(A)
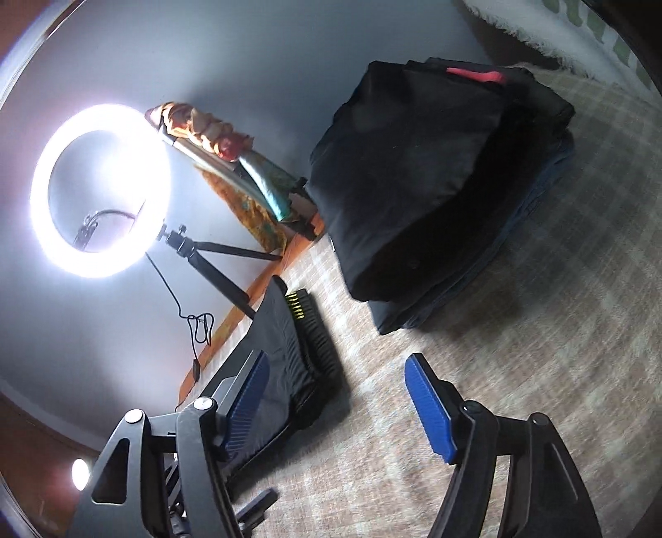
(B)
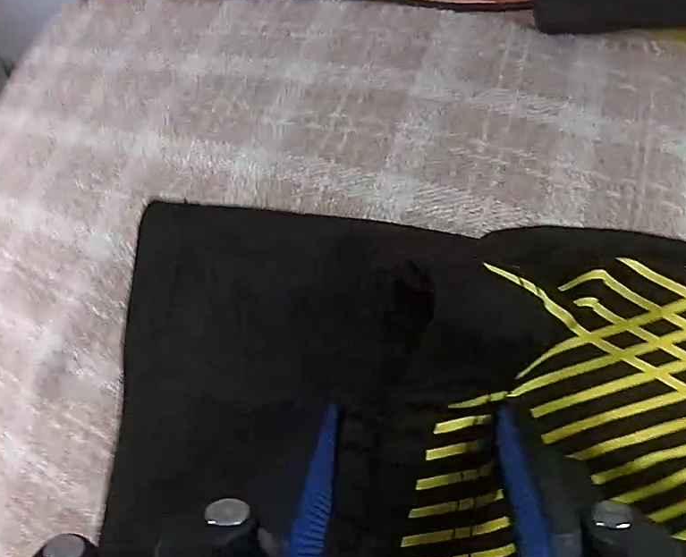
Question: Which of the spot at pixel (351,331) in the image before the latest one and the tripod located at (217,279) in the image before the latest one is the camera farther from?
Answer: The tripod located at (217,279) in the image before the latest one.

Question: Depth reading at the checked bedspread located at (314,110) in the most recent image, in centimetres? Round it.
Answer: 21 cm.

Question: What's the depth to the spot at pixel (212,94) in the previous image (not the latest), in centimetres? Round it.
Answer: 26 cm.

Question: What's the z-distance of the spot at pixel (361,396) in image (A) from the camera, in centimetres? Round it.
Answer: 21 cm.

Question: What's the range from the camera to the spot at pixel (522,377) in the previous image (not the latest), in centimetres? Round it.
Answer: 12 cm.

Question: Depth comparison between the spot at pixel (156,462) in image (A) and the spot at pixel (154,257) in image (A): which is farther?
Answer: The spot at pixel (154,257) in image (A).

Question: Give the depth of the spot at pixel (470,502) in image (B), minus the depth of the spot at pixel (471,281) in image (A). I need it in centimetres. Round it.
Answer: -4 cm.

